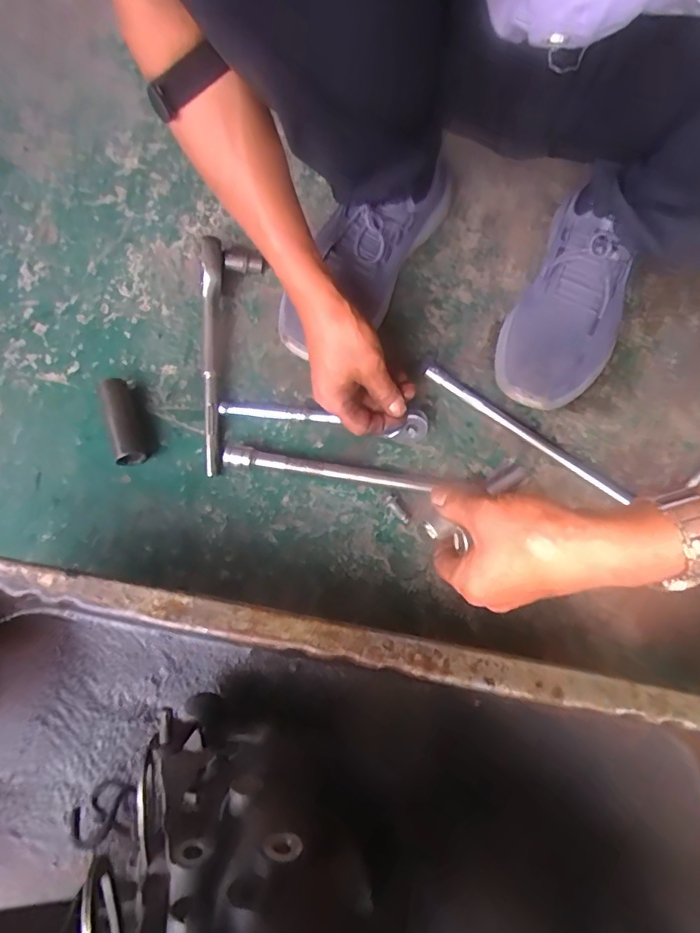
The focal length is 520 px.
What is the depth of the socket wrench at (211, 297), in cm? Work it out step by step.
Opposite edges: (211, 235), (211, 477)
True span across the line of sight: about 23.6 cm
Span in the image = 477 - 235 = 242 px
Depth = focal length * true span / span in the image = 520 * 23.6 / 242 = 50.7 cm
